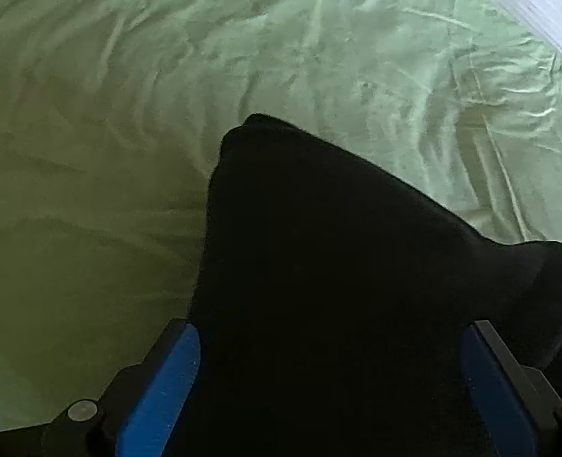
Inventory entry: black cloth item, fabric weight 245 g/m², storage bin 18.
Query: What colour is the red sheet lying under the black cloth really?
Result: Green
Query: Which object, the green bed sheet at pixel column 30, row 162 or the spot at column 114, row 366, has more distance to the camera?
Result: green bed sheet at pixel column 30, row 162
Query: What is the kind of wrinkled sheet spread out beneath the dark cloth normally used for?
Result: Covering a bed
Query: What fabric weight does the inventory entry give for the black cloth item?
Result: The entry gives a fabric weight of 245 g/m².
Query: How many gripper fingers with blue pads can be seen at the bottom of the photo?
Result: There are two gripper fingers with blue pads.
